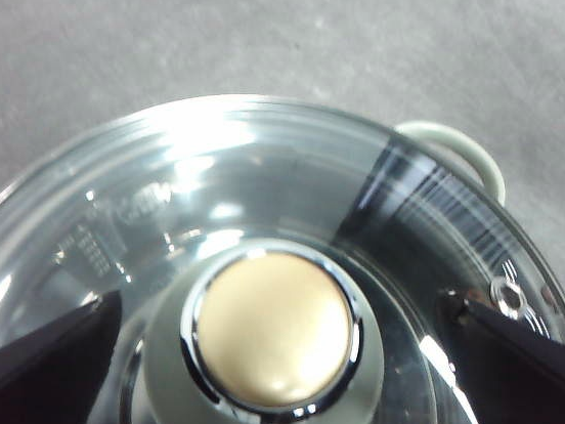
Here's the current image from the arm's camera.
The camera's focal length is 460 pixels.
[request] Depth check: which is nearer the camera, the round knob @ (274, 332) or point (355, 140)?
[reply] The round knob @ (274, 332).
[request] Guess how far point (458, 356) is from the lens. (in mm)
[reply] 121mm.
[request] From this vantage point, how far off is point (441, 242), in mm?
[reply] 217mm.
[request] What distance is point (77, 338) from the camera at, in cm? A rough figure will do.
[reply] 11cm.
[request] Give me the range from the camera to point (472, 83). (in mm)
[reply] 432mm.
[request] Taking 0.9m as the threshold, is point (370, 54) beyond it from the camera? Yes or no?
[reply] No.
